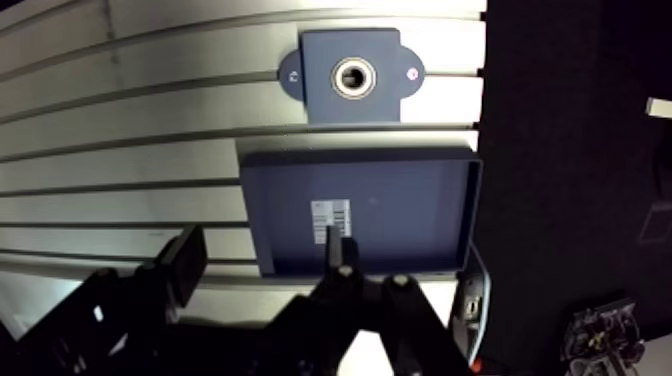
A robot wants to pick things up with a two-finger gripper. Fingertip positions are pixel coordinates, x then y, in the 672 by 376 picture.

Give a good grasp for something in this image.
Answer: [[296, 76], [408, 73]]

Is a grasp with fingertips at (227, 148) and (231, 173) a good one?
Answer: No

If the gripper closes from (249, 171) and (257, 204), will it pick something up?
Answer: No

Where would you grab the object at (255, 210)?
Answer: [[360, 140], [361, 167]]

